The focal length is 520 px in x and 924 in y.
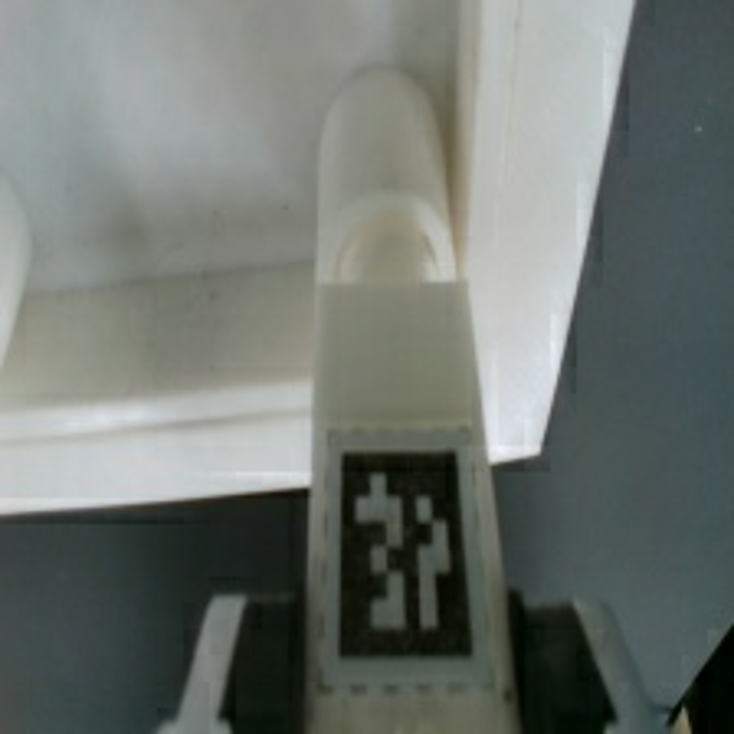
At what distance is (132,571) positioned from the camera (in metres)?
0.247

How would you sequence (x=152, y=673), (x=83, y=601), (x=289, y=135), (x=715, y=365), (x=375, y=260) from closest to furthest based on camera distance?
(x=375, y=260) < (x=289, y=135) < (x=715, y=365) < (x=83, y=601) < (x=152, y=673)

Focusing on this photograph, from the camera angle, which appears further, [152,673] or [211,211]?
[152,673]

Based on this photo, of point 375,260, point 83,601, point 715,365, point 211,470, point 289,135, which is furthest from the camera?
point 83,601

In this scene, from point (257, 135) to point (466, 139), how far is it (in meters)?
0.056

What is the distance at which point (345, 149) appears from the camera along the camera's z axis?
4.89 inches

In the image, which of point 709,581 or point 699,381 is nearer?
point 699,381

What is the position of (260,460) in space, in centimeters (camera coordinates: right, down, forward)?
(-3.4, 1.7, 15.5)

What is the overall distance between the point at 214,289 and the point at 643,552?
21.2 cm

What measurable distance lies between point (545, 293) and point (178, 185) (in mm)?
99

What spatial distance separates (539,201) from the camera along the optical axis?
115 mm

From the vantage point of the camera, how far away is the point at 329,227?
11.8 cm

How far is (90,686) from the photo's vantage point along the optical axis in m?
0.306

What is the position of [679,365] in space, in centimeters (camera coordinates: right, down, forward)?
(11.1, 0.1, 18.8)

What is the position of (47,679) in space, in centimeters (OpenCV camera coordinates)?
(-18.9, 10.4, 30.1)

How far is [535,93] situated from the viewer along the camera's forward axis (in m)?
0.103

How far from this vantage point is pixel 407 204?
0.114m

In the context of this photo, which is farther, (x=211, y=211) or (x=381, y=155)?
(x=211, y=211)

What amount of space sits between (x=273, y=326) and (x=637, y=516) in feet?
0.582

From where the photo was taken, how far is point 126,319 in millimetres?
153

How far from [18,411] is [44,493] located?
0.020 meters

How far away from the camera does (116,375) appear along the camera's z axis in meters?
0.146

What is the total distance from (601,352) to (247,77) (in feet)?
0.428
